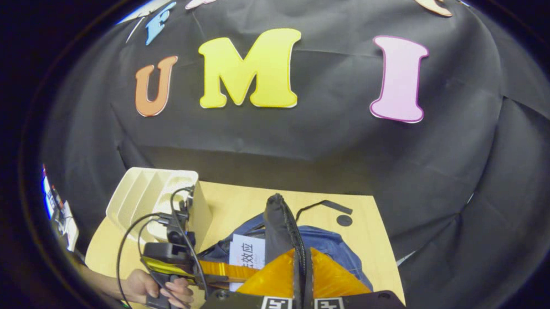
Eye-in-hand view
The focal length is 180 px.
**Question:** does the camera sit more than 11 inches from the black strap at x=340, y=208
Write 1 for yes and 0 for no.
**Answer:** 1

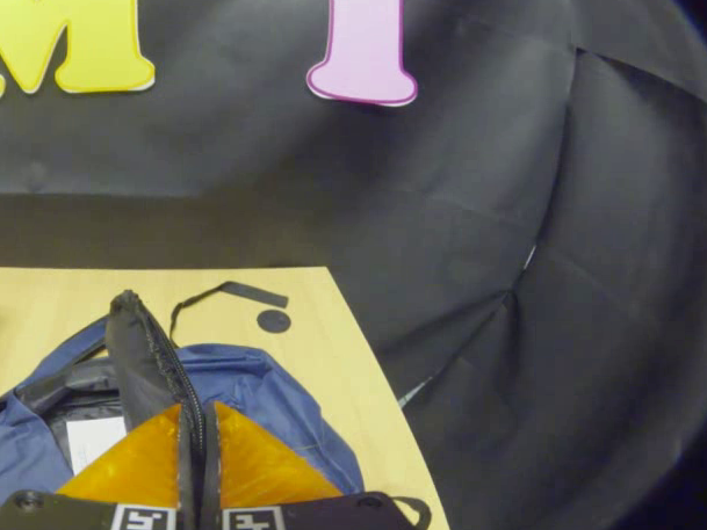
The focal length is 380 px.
**Question:** does the camera sit more than 20 inches from the black strap at x=231, y=289
Write 1 for yes and 0 for no.
**Answer:** 1

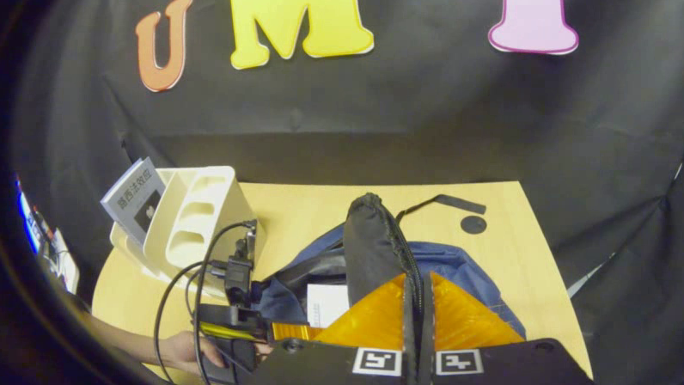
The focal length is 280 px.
**Question:** does the camera sit more than 8.9 inches from the spot at x=539, y=108
Write 1 for yes and 0 for no.
**Answer:** 1

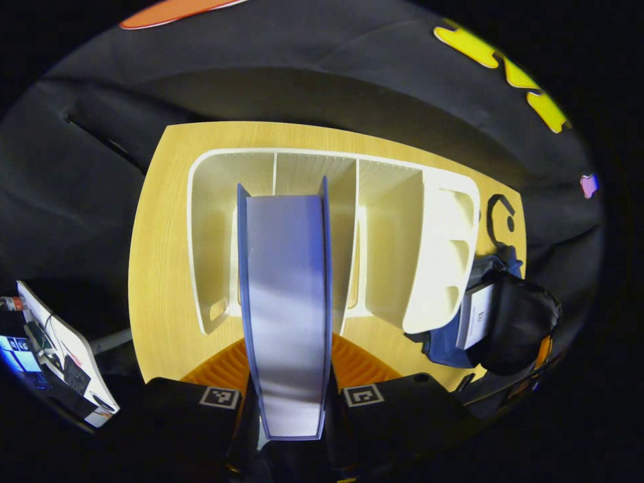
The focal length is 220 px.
**Question:** does the camera sit more than 4.7 inches from the white bookshelf at x=441, y=255
Write 1 for yes and 0 for no.
**Answer:** 1

